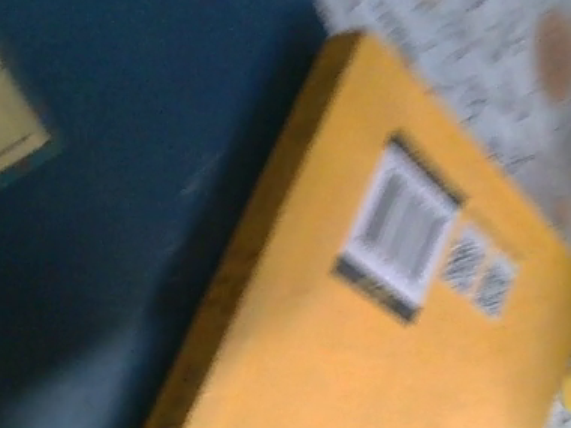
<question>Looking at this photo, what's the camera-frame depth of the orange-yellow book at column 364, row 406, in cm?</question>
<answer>~14.1 cm</answer>
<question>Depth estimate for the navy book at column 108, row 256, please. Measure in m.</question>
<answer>~0.113 m</answer>
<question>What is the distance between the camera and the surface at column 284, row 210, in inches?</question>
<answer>~4.9 in</answer>
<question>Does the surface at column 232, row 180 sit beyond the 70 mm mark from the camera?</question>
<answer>yes</answer>
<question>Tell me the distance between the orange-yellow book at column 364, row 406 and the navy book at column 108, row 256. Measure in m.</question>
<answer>~0.072 m</answer>
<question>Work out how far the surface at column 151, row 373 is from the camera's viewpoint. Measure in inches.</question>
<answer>~4.7 in</answer>
